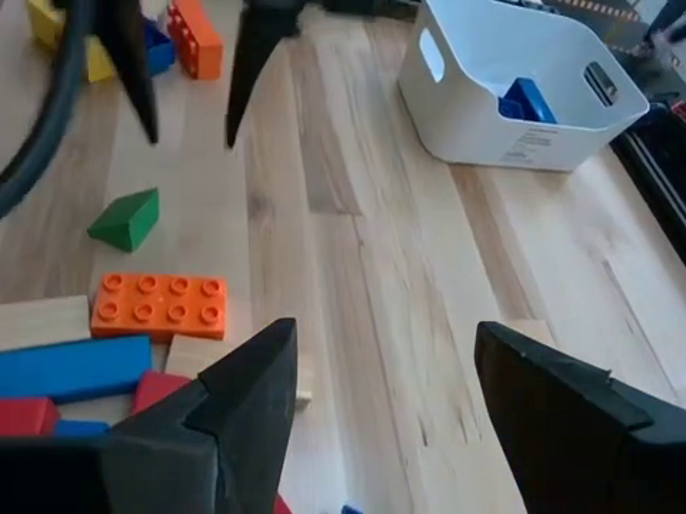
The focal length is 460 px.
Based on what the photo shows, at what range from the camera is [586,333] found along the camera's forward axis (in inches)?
13.51

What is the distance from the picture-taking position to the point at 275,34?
219 millimetres

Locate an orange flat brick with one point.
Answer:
(159, 303)

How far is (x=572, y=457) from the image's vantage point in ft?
0.22

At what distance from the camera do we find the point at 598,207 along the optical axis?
43.9cm

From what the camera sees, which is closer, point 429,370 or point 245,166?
point 429,370

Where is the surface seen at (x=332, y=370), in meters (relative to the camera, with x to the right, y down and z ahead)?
(-0.006, 0.066, 0.268)

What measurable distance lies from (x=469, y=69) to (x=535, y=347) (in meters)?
0.46

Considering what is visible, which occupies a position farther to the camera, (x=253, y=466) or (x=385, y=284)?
(x=385, y=284)

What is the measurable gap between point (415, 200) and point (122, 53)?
0.23 metres

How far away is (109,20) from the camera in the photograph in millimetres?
204

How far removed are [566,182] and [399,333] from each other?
0.27m

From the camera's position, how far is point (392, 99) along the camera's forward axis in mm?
436

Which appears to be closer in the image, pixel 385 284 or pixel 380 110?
pixel 385 284

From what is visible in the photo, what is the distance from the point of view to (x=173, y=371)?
225mm

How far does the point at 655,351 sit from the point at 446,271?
17.9 centimetres

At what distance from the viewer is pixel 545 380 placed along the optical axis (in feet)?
0.24

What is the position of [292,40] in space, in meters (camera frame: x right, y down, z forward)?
(-0.048, -0.206, 0.441)
